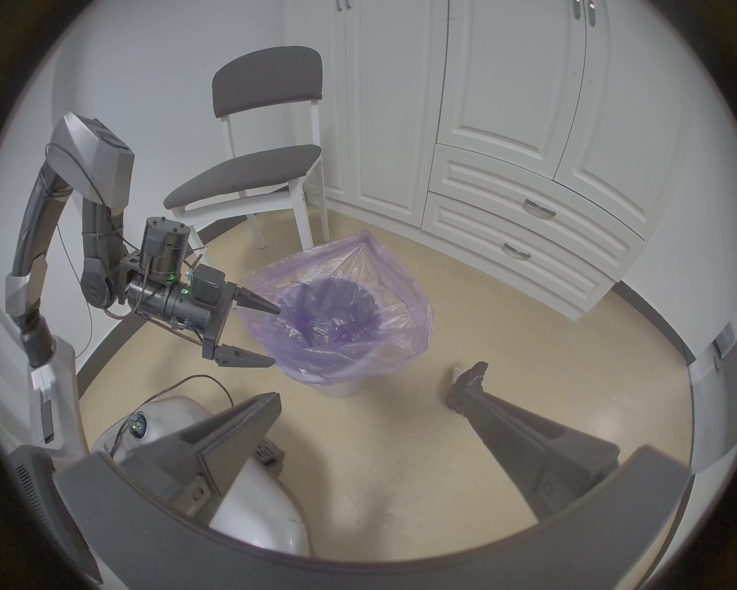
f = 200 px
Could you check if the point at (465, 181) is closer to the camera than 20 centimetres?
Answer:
no
